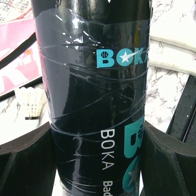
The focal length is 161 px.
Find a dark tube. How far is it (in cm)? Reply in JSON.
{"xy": [97, 94], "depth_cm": 7.9}
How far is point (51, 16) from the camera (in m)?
0.07
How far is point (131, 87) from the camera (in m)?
0.08
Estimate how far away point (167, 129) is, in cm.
29.9
